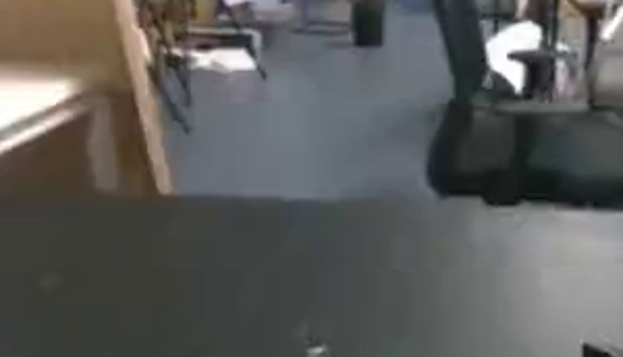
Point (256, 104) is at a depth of 414 centimetres.
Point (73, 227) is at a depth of 68 centimetres.
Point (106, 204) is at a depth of 73 centimetres.
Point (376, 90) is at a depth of 429 centimetres.
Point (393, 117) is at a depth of 376 centimetres.
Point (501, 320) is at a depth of 46 centimetres.
